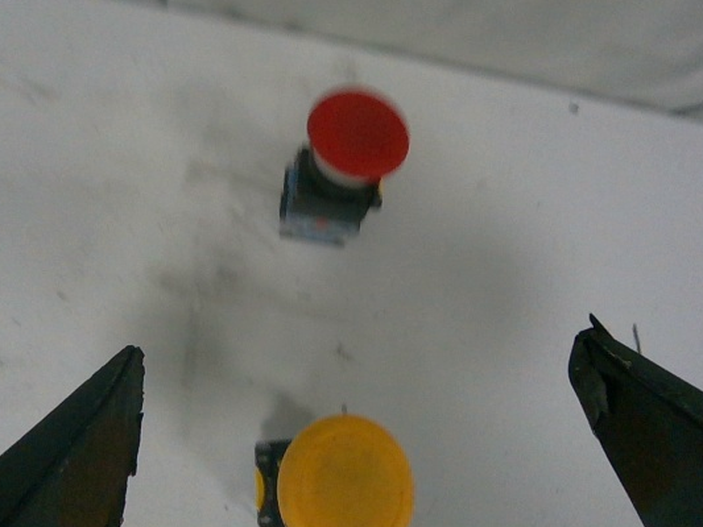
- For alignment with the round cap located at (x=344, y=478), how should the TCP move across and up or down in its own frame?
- Go 5 millimeters to the right and 57 millimeters down.
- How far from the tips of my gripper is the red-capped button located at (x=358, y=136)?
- My estimate: 102 millimeters.
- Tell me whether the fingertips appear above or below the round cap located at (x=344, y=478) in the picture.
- The fingertips appear above the round cap located at (x=344, y=478) in the picture.
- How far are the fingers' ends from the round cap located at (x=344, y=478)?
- Around 59 millimeters, I'd say.
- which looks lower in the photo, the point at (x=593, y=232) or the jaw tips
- In the photo, the jaw tips appear lower than the point at (x=593, y=232).
